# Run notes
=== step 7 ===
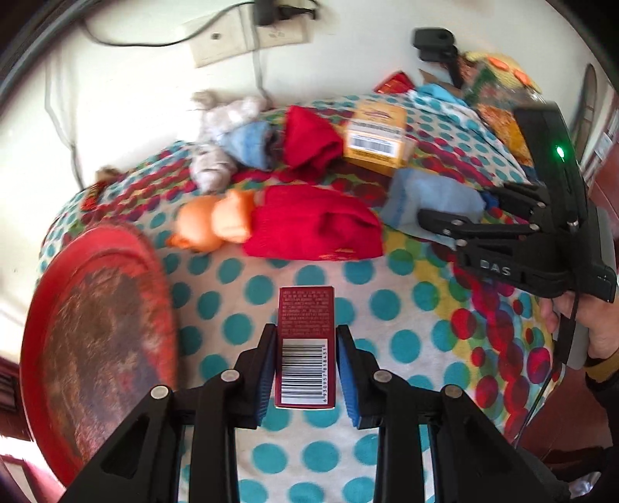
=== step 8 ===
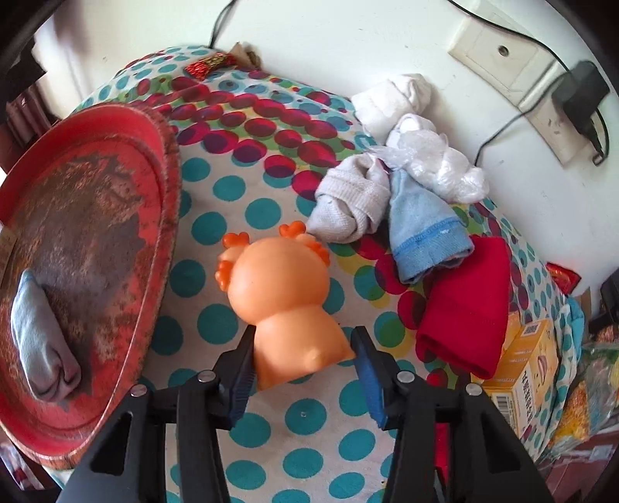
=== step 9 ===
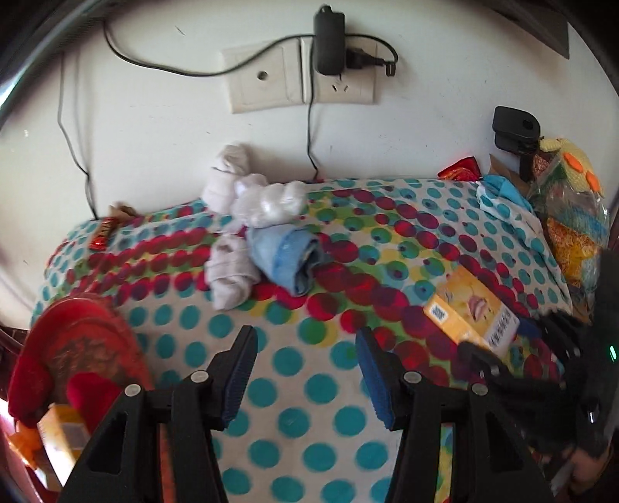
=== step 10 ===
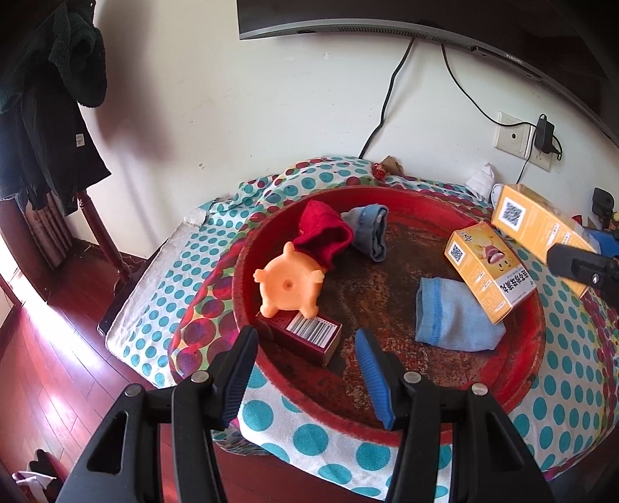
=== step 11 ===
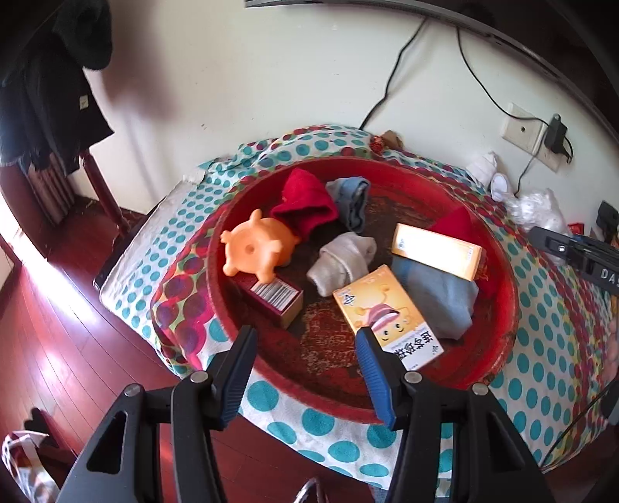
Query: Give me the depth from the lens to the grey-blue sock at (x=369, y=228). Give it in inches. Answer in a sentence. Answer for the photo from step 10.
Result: As far as I can tell, the grey-blue sock at (x=369, y=228) is 10 inches from the camera.
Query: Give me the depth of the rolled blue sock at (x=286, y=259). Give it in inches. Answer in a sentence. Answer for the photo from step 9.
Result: The photo places the rolled blue sock at (x=286, y=259) at a depth of 7 inches.
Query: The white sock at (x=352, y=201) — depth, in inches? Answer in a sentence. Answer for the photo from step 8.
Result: Relative to the camera, the white sock at (x=352, y=201) sits at a depth of 6 inches.
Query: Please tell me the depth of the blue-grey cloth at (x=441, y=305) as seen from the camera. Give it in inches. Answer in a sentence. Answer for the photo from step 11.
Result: As far as I can tell, the blue-grey cloth at (x=441, y=305) is 7 inches from the camera.
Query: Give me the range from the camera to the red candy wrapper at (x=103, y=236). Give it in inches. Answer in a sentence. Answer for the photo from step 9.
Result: The photo places the red candy wrapper at (x=103, y=236) at a depth of 11 inches.
